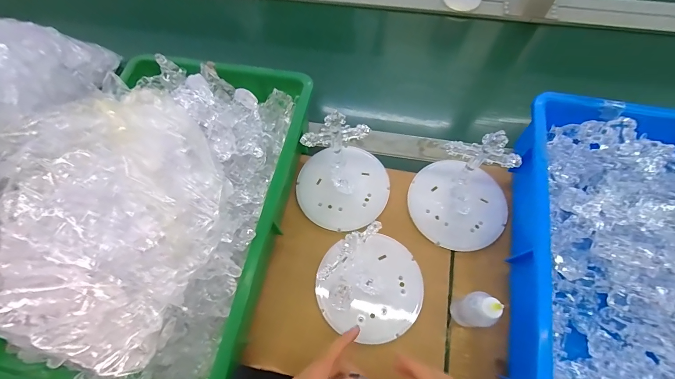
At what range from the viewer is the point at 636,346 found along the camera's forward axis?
1.040ft

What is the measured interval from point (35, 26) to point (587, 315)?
87.2 centimetres

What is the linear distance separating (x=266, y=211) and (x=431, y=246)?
0.719 feet

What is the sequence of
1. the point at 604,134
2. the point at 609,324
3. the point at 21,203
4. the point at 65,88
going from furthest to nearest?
the point at 65,88, the point at 604,134, the point at 609,324, the point at 21,203

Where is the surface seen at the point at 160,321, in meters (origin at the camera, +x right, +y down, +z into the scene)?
(-0.160, 0.120, 0.278)

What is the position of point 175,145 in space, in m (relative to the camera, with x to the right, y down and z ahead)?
(-0.156, -0.043, 0.295)

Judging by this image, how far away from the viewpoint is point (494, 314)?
291mm

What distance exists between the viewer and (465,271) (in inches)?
15.39

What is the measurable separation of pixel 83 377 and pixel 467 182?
1.597 ft

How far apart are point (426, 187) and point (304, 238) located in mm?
185

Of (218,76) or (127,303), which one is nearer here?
(127,303)

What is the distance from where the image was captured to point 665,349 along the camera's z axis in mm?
302

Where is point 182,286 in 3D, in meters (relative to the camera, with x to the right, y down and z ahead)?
(-0.143, 0.090, 0.284)

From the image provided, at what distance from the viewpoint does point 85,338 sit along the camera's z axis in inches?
10.10

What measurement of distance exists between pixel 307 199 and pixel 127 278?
23.3 cm

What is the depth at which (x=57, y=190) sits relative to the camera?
9.87 inches

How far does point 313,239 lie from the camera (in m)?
0.418

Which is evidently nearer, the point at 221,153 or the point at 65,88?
the point at 221,153

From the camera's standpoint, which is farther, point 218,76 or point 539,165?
point 218,76

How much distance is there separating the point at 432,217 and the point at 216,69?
0.364m

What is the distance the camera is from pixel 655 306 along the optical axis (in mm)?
328

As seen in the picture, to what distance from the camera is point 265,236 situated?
0.333 meters

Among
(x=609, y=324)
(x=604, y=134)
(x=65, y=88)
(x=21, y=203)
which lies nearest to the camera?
(x=21, y=203)
